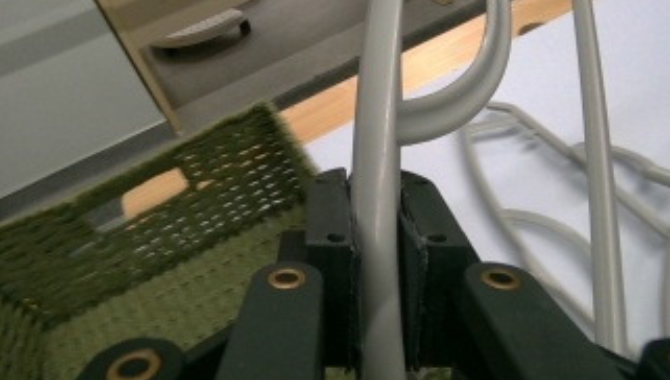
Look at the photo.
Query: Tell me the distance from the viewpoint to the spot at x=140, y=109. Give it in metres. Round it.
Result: The range from the camera to the spot at x=140, y=109 is 1.40 metres.
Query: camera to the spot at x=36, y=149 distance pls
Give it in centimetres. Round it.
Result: From the viewpoint of this photo, the spot at x=36, y=149 is 130 centimetres away.
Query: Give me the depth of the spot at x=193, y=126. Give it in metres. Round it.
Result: Along the camera's viewing axis, the spot at x=193, y=126 is 1.54 metres out.
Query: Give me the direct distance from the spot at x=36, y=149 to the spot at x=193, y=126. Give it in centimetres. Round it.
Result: Going straight from the spot at x=36, y=149 to the spot at x=193, y=126 covers 47 centimetres.
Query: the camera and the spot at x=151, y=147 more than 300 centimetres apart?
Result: nope
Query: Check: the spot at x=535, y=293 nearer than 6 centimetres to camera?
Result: nope
